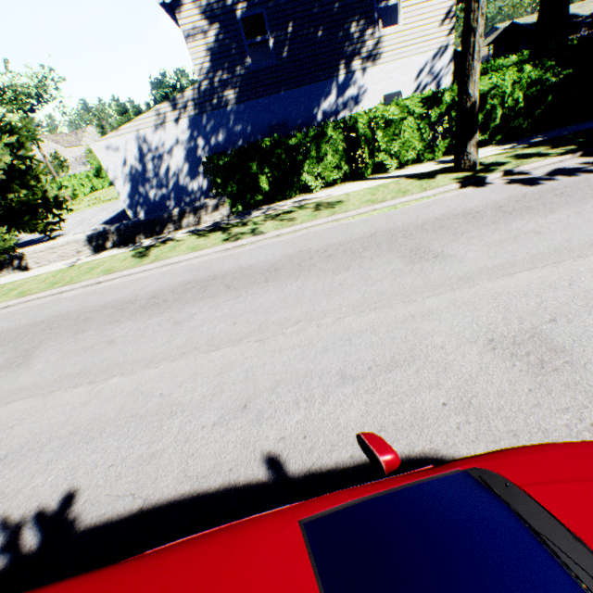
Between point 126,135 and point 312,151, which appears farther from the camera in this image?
point 126,135

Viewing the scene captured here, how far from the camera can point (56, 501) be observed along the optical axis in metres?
3.08

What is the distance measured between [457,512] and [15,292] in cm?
1222

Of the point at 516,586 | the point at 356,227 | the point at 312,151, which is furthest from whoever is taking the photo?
the point at 312,151

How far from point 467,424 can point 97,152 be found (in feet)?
51.0

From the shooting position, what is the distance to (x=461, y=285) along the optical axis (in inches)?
179

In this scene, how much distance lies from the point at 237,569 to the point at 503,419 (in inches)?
109

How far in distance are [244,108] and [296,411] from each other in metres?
12.8

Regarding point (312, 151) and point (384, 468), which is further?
point (312, 151)

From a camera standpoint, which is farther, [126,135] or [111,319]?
[126,135]

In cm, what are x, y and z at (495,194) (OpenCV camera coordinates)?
(489, -252, 729)

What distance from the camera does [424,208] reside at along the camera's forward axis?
24.9 feet

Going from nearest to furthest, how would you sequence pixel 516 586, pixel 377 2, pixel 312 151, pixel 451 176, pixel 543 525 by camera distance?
pixel 516 586 < pixel 543 525 < pixel 451 176 < pixel 312 151 < pixel 377 2

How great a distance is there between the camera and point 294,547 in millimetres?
1049

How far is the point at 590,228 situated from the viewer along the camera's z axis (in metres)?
5.07

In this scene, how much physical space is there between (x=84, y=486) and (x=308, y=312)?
3.47m

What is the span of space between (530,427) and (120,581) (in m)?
3.15

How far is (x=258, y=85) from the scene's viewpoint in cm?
1183

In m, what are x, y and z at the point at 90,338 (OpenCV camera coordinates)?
(-4.04, 0.83, 5.81)

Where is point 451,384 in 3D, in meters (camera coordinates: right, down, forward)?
(1.66, 0.95, 3.17)

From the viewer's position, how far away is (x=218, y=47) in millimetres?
11102

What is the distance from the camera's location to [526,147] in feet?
31.5

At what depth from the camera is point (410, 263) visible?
5.44 meters
